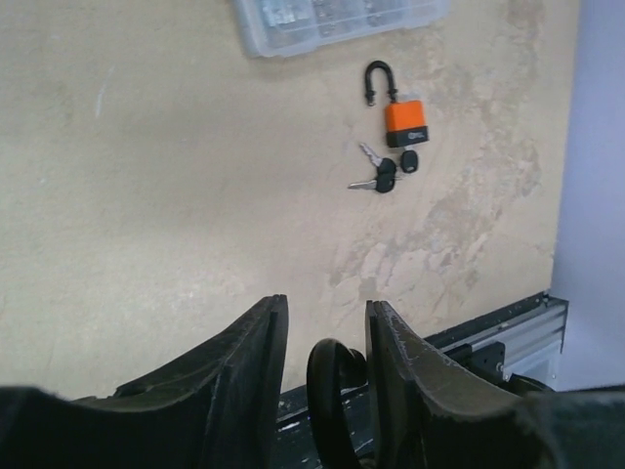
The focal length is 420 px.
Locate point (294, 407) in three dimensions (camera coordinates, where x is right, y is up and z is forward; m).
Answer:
(-0.017, -0.173, 0.420)

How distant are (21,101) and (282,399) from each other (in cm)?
31.6

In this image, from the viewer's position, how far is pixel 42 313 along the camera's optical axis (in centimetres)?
29.2

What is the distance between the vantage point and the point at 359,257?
0.433 m

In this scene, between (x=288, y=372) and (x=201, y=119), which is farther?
(x=288, y=372)

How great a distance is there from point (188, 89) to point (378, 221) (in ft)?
0.726

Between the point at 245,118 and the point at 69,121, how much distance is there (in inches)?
4.76

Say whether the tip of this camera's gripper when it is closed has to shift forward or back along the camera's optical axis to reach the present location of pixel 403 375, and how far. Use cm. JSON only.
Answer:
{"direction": "back", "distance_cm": 7.0}

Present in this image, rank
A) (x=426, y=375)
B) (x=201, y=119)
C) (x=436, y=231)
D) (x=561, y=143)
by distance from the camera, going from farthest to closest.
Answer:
(x=561, y=143) → (x=436, y=231) → (x=201, y=119) → (x=426, y=375)

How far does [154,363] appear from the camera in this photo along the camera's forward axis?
33.8 centimetres

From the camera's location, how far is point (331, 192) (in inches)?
15.77

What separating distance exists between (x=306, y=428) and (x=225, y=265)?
19.8cm

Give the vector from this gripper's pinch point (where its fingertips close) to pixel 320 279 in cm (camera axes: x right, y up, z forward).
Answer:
(0.4, -1.9, 26.3)

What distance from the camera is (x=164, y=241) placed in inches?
12.86

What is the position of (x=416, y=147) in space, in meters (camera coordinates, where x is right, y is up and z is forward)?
(0.114, 0.095, 0.450)

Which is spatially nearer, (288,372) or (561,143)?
(288,372)

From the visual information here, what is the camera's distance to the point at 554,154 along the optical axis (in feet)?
2.002

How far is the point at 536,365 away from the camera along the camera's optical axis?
681 millimetres

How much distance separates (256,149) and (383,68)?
6.19 inches

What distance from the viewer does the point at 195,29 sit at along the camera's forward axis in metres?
0.313

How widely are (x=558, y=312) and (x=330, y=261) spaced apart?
19.73 inches

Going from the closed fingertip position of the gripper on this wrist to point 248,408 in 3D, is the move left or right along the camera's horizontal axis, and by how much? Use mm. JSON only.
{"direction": "left", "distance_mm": 19}

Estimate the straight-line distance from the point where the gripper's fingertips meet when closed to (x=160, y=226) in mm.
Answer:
213

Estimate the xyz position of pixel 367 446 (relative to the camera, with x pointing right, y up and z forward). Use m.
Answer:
(0.064, -0.243, 0.474)

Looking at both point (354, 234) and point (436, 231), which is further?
point (436, 231)

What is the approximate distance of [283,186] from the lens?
37.3 cm

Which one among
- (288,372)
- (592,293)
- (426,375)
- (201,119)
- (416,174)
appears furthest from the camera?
(592,293)
